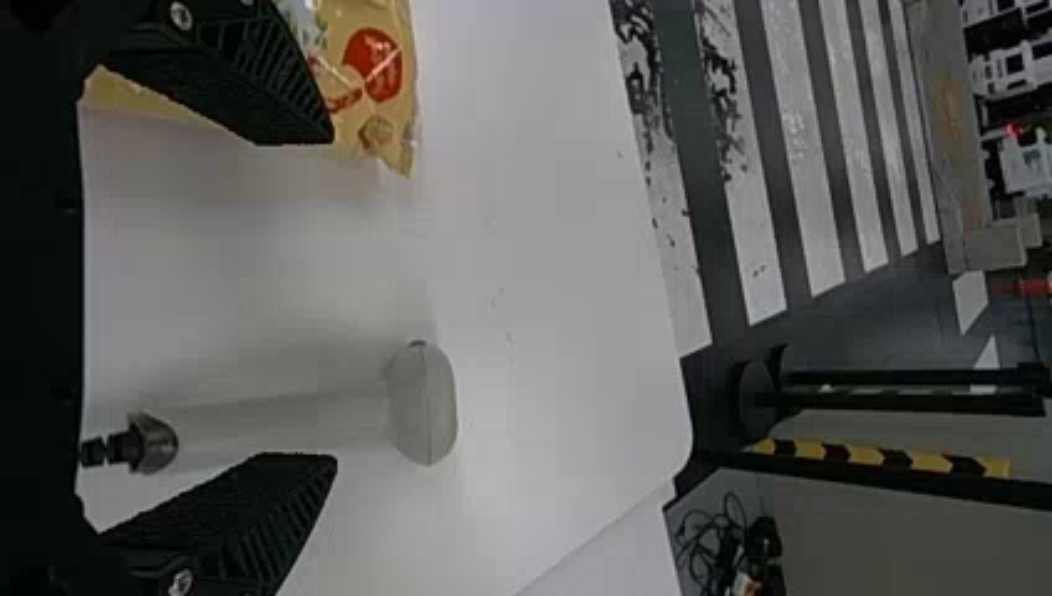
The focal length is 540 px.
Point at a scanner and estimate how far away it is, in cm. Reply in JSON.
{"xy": [423, 403], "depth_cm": 27.5}
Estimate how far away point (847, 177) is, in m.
3.37
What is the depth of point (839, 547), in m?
1.99
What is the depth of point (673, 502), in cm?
178.6
